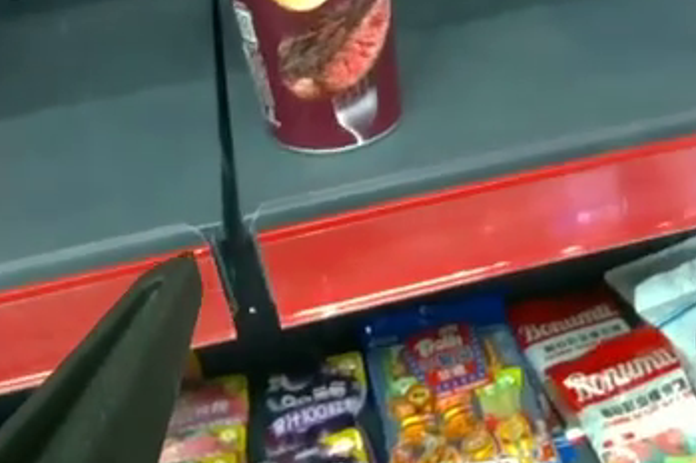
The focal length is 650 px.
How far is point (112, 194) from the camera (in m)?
0.28
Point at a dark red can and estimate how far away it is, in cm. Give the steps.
Location: (308, 26)
Edges: (242, 48), (395, 35)
Size in pixels = sqrt((395 - 242)^2 + (48 - 35)^2) = 154 px
True size ≈ 6.4 cm
Distance from the camera = focal length * true size / size in pixels = 650 * 6.4 / 154 = 27.0 cm
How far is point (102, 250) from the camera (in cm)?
25.7
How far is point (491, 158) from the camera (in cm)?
27.2
